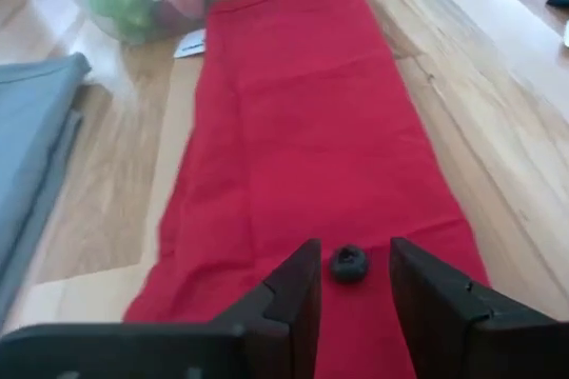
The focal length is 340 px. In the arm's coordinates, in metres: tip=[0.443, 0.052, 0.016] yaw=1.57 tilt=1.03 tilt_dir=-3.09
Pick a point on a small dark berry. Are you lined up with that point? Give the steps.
Small dark berry: pixel (349, 261)
Going straight down, the gripper lands at: (356, 276)
Error right in the picture ≈ -0.002 m
Error up in the picture ≈ 0.006 m
Picture right, in the arm's axes = (cos(yaw), sin(yaw)) = (cos(1.57), sin(1.57)) = (0.001, 1.000)
Picture up, in the arm's axes = (-sin(yaw), cos(yaw)) = (-1.000, 0.001)
Move = error right * picture right + error up * picture up = -0.002 * (0.001, 1.000) + 0.006 * (-1.000, 0.001) = (-0.006, -0.002) m
Goal = tip + move = (0.443, 0.052) + (-0.006, -0.002) = (0.437, 0.050) m
Length of the move = sqrt((-0.006)^2 + (-0.002)^2) = 0.006 m
Lined up (within 0.02 m)? 0.006 < 0.02, so yes
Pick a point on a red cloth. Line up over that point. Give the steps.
Red cloth: pixel (302, 158)
Going straight down, the gripper lands at: (356, 276)
Error right in the picture ≈ -0.023 m
Error up in the picture ≈ 0.063 m
Picture right, in the arm's axes = (cos(yaw), sin(yaw)) = (cos(1.57), sin(1.57)) = (0.001, 1.000)
Picture up, in the arm's axes = (-sin(yaw), cos(yaw)) = (-1.000, 0.001)
Move = error right * picture right + error up * picture up = -0.023 * (0.001, 1.000) + 0.063 * (-1.000, 0.001) = (-0.063, -0.023) m
Goal = tip + move = (0.443, 0.052) + (-0.063, -0.023) = (0.380, 0.029) m
Length of the move = sqrt((-0.063)^2 + (-0.023)^2) = 0.067 m
Lined up to begin with (within 0.02 m)? 0.067 >= 0.02, so no
